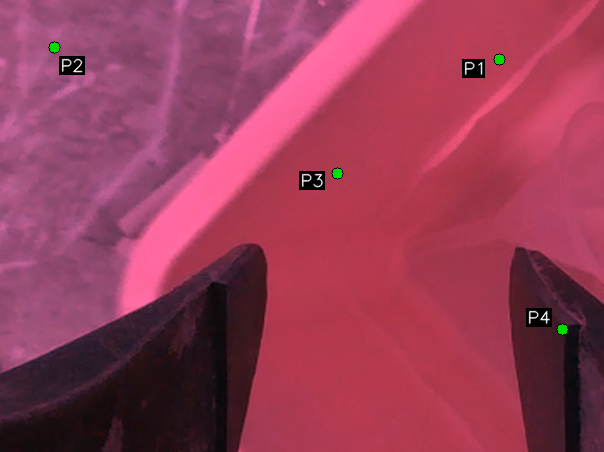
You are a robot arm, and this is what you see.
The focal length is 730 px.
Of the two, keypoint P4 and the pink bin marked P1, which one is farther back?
the pink bin marked P1

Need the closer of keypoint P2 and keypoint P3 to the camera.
keypoint P3

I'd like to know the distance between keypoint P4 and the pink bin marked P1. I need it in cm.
about 14.4 centimetres

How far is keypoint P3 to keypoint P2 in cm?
about 22.9 centimetres

